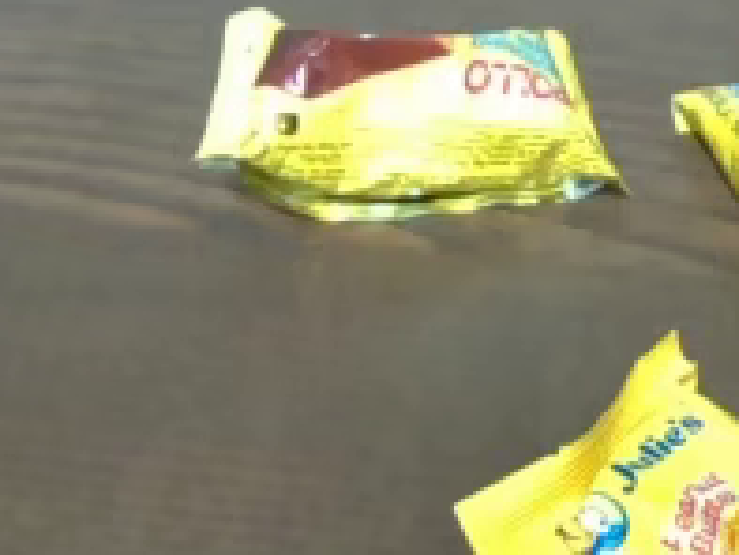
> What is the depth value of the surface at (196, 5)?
Its depth is about 15.8 inches.
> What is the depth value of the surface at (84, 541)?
Its depth is about 10.3 inches.
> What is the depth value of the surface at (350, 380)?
Its depth is about 11.3 inches.
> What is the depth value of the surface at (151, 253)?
Its depth is about 12.7 inches.
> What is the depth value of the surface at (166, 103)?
Its depth is about 14.4 inches.
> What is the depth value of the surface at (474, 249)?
Its depth is about 12.5 inches.
